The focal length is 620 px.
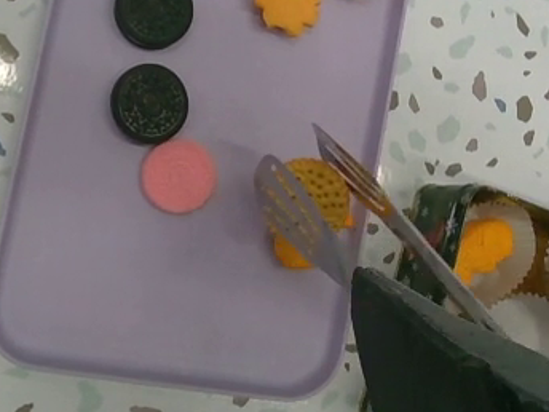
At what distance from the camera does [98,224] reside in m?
0.35

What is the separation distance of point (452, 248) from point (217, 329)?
149mm

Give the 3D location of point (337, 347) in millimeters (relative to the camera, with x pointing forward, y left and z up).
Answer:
(409, -39, -90)

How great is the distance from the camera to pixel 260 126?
15.31 inches

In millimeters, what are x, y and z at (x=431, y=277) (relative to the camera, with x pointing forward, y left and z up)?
(393, -94, -43)

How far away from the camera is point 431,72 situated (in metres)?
0.44

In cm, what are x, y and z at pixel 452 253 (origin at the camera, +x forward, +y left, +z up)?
(38.6, -10.5, -2.8)

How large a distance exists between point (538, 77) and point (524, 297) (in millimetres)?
159

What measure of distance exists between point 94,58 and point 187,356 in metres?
0.19

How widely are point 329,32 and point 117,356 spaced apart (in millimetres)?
242

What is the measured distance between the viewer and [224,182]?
382 mm

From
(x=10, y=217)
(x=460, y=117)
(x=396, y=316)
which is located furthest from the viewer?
(x=460, y=117)

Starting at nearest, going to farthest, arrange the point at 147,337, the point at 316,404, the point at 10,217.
1. the point at 10,217
2. the point at 147,337
3. the point at 316,404

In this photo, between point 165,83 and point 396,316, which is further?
point 165,83

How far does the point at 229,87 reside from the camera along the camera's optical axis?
38.0cm

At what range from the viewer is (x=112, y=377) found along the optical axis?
35.1 centimetres

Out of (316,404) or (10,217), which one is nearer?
(10,217)

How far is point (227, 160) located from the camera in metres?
0.38

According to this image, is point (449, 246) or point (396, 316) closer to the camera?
point (396, 316)

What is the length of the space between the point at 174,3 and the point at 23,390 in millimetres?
239

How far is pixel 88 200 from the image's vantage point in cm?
35.3

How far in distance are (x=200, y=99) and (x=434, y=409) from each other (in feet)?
0.97

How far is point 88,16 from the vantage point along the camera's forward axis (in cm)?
34.8
